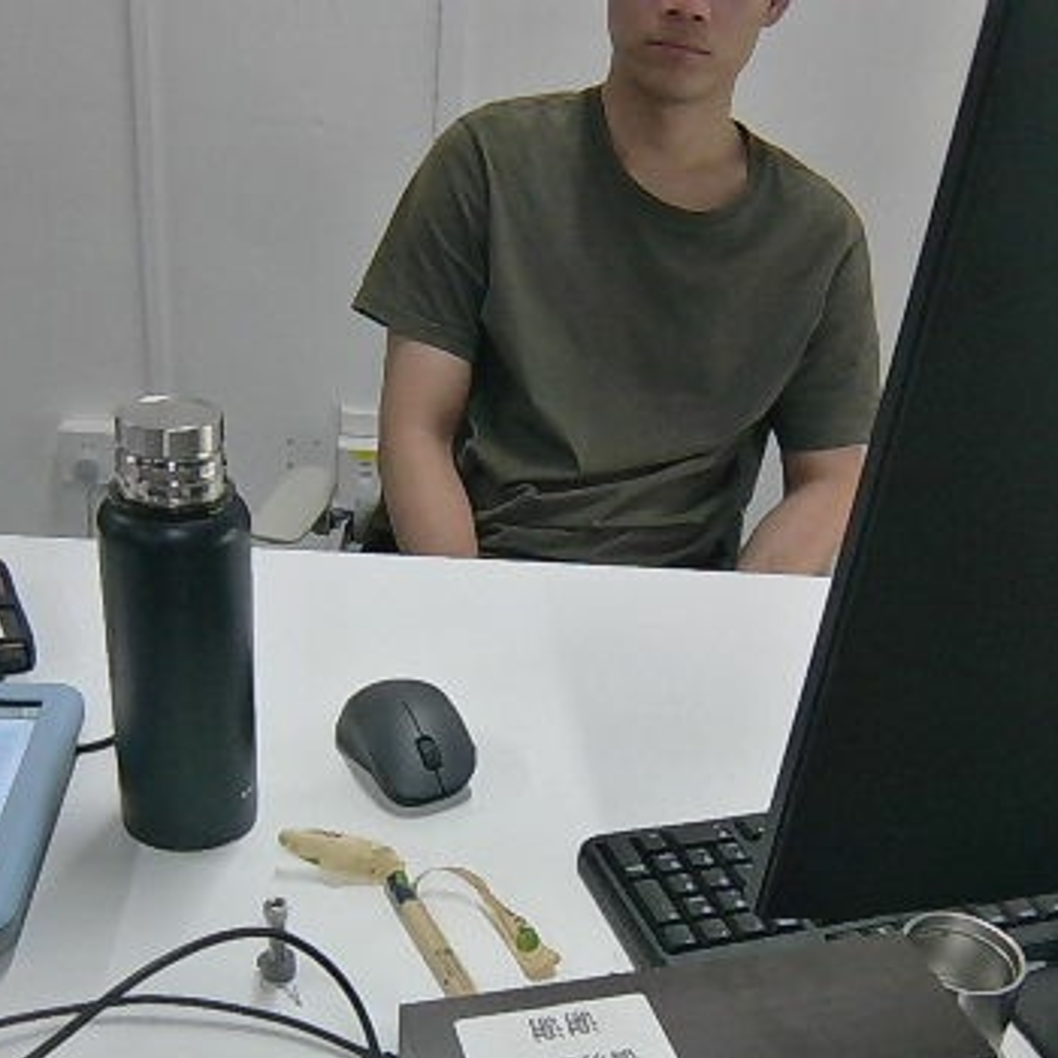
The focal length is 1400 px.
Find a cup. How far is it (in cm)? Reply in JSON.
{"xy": [968, 953], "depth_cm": 65.2}
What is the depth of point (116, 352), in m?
2.153
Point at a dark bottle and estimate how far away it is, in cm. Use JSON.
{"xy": [176, 551], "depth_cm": 64.3}
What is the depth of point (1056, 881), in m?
0.544
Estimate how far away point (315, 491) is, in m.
1.446
